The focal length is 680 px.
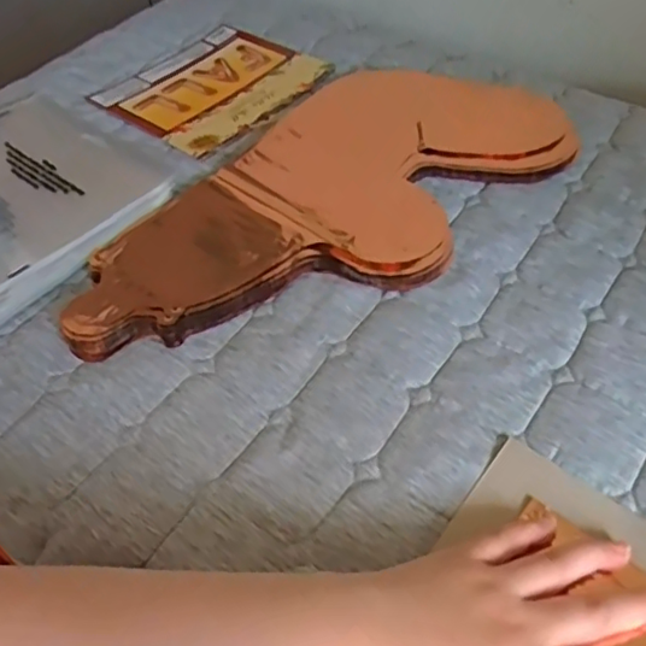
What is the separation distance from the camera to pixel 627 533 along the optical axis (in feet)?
1.215

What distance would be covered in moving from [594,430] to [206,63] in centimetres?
54.4

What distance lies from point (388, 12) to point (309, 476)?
893 millimetres

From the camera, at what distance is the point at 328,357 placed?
0.457m

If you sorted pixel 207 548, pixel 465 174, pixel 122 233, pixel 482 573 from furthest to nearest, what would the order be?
pixel 465 174
pixel 122 233
pixel 207 548
pixel 482 573

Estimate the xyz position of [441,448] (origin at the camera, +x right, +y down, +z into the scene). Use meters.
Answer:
(0.071, 0.075, 0.404)

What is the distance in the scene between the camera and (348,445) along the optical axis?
409mm

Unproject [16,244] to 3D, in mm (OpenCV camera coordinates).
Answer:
(-236, -61, 523)

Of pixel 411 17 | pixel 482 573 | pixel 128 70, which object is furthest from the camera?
pixel 411 17

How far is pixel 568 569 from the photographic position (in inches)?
13.51

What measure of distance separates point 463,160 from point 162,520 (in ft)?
1.266

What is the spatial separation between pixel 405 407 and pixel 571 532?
4.66 inches

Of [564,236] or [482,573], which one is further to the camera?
[564,236]

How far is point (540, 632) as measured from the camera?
31.5 cm

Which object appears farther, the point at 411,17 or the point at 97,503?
the point at 411,17

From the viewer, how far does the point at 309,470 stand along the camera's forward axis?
1.305ft

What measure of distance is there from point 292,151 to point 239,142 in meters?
0.056

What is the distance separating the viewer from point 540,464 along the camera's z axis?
0.397 metres

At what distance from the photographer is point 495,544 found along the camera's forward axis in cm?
35.1

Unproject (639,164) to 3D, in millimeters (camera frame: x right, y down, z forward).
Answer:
(270, -135, 581)

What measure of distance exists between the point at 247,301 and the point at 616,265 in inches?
10.73

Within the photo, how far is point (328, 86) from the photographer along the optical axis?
2.216 feet

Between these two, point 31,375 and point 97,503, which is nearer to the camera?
point 97,503
